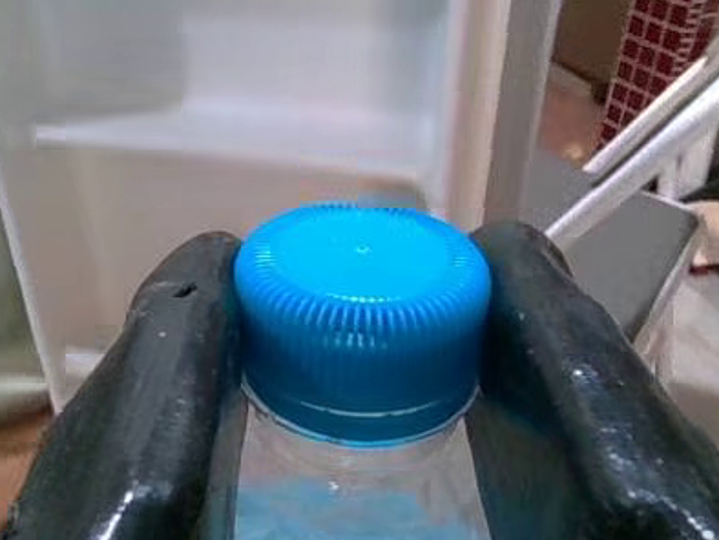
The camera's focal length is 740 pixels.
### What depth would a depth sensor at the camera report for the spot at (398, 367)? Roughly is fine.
It's 8 centimetres away.

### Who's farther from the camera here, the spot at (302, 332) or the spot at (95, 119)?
The spot at (95, 119), I'd say.

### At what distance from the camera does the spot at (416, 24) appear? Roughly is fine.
Somewhere near 49 centimetres.

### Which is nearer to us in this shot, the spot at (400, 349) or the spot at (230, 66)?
The spot at (400, 349) is closest.

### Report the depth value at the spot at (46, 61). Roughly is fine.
About 56 centimetres.

